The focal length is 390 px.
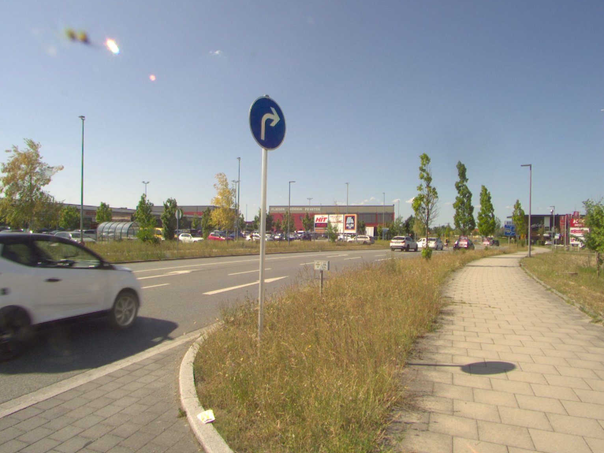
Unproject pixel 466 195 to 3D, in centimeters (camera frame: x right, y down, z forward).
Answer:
(1288, -231, 3076)

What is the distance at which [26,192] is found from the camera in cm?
2099

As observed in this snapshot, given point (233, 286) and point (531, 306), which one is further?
point (233, 286)

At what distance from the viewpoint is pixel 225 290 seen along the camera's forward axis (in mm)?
10090

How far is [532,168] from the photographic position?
3146 centimetres

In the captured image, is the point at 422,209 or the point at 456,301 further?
the point at 422,209

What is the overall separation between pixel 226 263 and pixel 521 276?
12.5 meters

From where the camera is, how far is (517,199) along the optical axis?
187ft

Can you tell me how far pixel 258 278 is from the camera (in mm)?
12865

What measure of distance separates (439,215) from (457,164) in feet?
41.7

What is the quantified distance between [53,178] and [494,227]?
38.3 m

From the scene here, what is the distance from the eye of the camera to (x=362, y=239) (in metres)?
63.9

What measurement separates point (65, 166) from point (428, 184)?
20921mm

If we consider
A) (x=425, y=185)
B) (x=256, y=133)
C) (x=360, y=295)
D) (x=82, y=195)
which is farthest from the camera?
(x=82, y=195)

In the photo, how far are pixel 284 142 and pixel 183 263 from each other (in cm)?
1454

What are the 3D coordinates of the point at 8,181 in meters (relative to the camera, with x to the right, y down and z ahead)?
(-16.28, -2.38, 20.91)

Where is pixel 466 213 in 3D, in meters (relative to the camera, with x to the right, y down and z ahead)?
(12.86, -1.00, 30.78)

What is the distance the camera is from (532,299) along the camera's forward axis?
9.22m

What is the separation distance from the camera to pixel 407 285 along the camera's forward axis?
9.31 m

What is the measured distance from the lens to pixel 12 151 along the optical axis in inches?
886

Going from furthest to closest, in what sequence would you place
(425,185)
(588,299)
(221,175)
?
1. (221,175)
2. (425,185)
3. (588,299)

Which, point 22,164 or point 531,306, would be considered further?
point 22,164

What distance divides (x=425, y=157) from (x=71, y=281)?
18.3 meters
